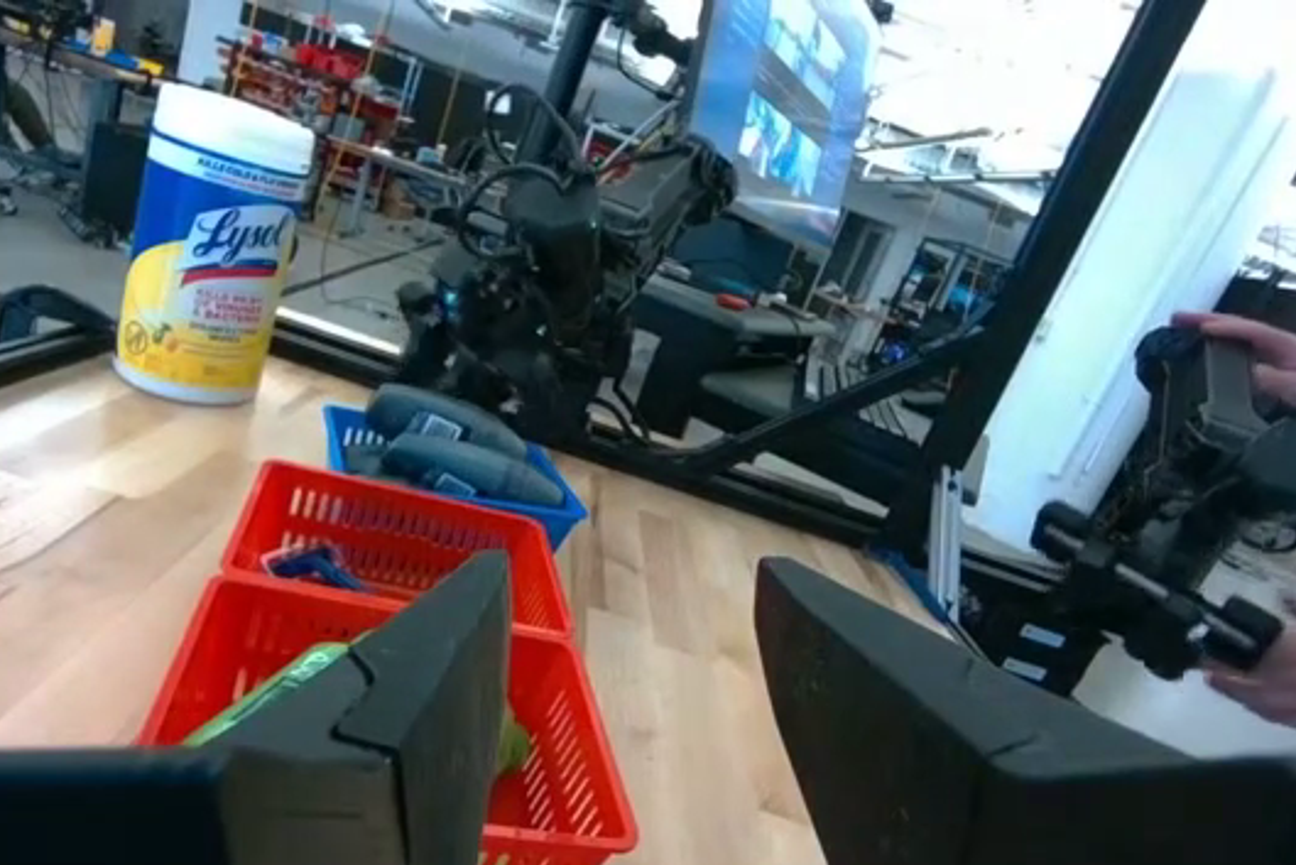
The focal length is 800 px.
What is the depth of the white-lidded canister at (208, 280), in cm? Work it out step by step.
True size ≈ 23.7 cm
Opposite edges: (187, 401), (239, 102)
Apparent size = √((239 − 187)² + (401 − 102)²) = 303 px
Depth = focal length × true size ÷ apparent size = 800 × 23.7 ÷ 303 = 62.6 cm
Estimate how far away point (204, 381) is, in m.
0.641
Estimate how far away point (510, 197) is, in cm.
60.7
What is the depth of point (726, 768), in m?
0.454
